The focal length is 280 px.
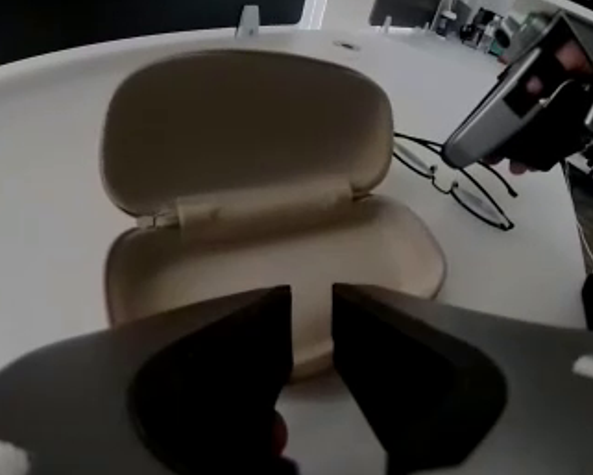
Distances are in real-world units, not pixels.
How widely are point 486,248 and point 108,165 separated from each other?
268mm

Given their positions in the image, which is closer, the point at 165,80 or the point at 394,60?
the point at 165,80

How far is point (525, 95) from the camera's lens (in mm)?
128

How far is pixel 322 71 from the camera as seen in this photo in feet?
0.419

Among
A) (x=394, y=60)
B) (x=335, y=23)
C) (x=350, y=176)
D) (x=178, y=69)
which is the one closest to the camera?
(x=178, y=69)

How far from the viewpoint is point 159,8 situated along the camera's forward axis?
286mm

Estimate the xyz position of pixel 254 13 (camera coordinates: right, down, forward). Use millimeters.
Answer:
(-86, -394, 393)

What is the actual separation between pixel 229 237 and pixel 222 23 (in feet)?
1.397

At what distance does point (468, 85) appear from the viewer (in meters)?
0.527

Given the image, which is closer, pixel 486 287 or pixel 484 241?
pixel 486 287

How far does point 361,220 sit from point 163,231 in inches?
4.67

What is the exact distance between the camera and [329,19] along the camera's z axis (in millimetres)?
867

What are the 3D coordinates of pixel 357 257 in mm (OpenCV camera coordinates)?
(36, 13, 168)

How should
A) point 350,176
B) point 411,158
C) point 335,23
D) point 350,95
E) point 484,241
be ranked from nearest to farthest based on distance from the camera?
point 350,95 → point 350,176 → point 484,241 → point 411,158 → point 335,23

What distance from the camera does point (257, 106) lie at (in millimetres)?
130

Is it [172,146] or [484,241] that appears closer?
[172,146]

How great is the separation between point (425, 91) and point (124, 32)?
499mm

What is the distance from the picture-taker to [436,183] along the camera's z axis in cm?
24.8

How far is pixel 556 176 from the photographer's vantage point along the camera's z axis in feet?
1.051

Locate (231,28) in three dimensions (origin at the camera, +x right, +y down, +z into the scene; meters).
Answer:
(-0.126, -0.367, 0.404)

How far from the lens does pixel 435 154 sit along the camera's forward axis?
0.280m

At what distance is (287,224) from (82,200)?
14.1 centimetres

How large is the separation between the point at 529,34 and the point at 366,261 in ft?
0.650
